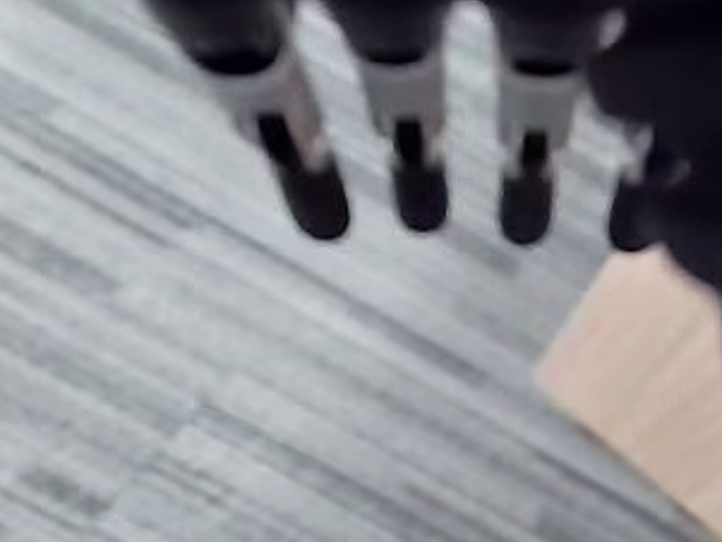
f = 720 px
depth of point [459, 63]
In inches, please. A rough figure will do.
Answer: The depth is 32 inches.
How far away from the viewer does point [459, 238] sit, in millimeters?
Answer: About 633 millimeters from the camera.
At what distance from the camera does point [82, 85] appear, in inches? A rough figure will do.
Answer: About 26 inches from the camera.
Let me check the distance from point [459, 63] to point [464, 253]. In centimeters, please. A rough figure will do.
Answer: Looks like 27 centimeters.
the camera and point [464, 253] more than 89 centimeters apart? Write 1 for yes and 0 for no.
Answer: 0
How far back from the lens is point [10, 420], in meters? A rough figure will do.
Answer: Approximately 0.47 meters.
